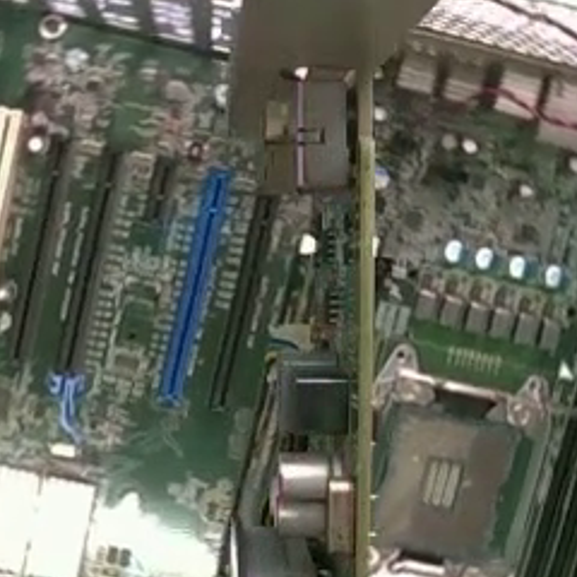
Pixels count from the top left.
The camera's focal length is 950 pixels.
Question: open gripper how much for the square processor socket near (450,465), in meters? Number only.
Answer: 0.048

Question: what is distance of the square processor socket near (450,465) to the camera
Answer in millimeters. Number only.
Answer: 382

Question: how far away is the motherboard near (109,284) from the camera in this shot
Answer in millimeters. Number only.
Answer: 370

